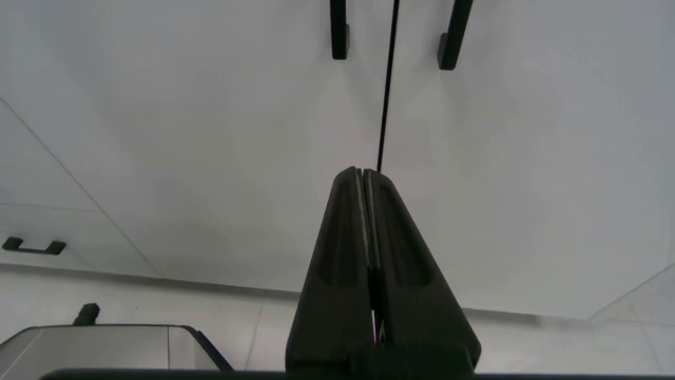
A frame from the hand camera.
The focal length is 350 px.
Input: From where the camera stands, is pixel 474,211 or pixel 152,54 closer?
Output: Pixel 152,54
Input: How much is the distance from pixel 97,98 to pixel 599,247?
Output: 62.8 cm
Input: How far does pixel 510,349 sit from pixel 270,33?
Output: 71.8 cm
Input: Which object lies further away from the lens, pixel 510,349 or pixel 599,247?
Output: Pixel 510,349
Input: Quick check: how far is pixel 271,154 from pixel 152,54?
Output: 14.3 cm
